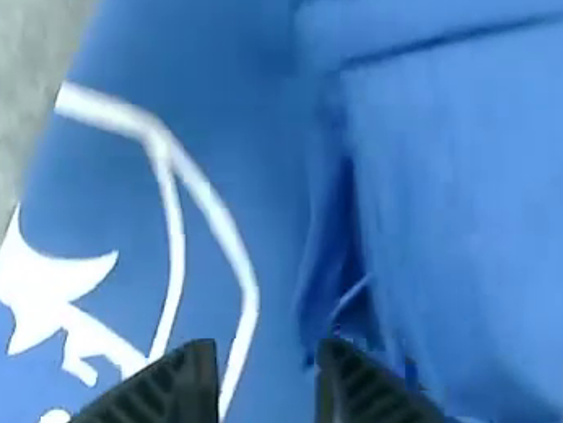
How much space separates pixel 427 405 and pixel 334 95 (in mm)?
82

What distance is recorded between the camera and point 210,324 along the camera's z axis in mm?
181

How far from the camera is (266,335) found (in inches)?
7.08

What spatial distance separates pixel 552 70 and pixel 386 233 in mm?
48

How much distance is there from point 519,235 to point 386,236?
0.028 metres

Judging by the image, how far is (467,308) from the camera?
0.523 feet

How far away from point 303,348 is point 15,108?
9.8 cm

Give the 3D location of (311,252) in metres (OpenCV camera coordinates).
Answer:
(0.007, 0.010, 0.171)

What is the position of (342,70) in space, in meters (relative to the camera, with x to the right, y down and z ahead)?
(0.013, -0.031, 0.164)

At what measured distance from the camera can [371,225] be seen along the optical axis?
164mm

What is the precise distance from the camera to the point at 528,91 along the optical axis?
155mm

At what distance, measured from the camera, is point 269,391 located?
0.180 m

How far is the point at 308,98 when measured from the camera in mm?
170

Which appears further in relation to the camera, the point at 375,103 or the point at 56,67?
the point at 56,67

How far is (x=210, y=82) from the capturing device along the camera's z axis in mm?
174

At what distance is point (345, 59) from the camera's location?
0.164 m

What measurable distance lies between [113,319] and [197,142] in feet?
0.163

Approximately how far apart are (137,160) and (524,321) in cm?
9.6

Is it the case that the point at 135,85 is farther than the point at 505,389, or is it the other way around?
the point at 135,85

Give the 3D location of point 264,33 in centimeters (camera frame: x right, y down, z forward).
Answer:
(-0.4, -4.1, 17.1)
